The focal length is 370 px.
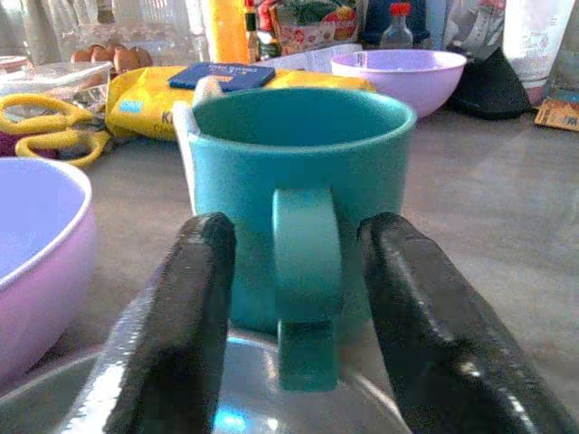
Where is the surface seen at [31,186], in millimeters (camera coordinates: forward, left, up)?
(177, 124, 12)

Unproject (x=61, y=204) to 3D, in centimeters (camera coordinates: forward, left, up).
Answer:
(16.9, 10.5, 0.3)

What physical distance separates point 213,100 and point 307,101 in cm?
4.8

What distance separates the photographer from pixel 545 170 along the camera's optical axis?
284 millimetres

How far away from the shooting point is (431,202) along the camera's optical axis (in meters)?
0.250

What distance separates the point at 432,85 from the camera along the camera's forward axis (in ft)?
1.138

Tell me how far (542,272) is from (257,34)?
432 millimetres

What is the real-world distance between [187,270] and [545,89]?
469mm

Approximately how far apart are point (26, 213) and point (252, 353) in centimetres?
13.8

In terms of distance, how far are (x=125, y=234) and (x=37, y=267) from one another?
124mm

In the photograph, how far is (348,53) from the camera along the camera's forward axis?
1.412ft

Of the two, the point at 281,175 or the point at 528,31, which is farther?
the point at 528,31

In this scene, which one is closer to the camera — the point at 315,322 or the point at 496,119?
the point at 315,322

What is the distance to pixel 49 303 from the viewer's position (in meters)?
0.124

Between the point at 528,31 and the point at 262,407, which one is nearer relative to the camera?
the point at 262,407

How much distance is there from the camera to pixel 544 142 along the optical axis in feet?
1.083

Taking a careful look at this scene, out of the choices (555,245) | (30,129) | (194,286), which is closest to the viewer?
(194,286)

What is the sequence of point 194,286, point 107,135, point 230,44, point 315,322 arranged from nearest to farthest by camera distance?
point 194,286
point 315,322
point 107,135
point 230,44

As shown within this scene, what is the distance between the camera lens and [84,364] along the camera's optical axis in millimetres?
118

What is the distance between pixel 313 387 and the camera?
106mm

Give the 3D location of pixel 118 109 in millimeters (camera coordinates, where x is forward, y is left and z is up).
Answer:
(342, 159, 95)

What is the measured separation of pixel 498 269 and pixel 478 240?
2.6 cm

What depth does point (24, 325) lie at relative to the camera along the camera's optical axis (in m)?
0.118
